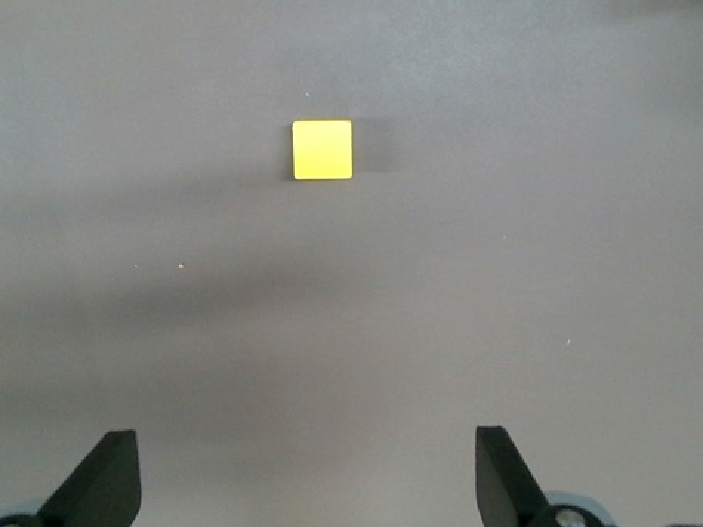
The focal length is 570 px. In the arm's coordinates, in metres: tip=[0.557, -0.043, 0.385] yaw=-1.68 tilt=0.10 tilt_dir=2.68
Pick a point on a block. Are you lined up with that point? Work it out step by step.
Block: pixel (323, 148)
Where the gripper would land: (343, 208)
Error right in the picture ≈ -0.015 m
Error up in the picture ≈ 0.060 m
Picture right, in the arm's axes = (cos(yaw), sin(yaw)) = (cos(-1.68), sin(-1.68)) = (-0.109, -0.994)
Picture up, in the arm's axes = (-sin(yaw), cos(yaw)) = (0.994, -0.109)
Move = error right · picture right + error up · picture up = -0.015 · (-0.109, -0.994) + 0.060 · (0.994, -0.109) = (0.061, 0.008) m
Target = tip + move = (0.557, -0.043) + (0.061, 0.008) = (0.618, -0.035) m
Distance to move = √(0.061² + 0.008²) = 0.062 m
Lined up (within 0.02 m)? 0.062 ≥ 0.02, so no
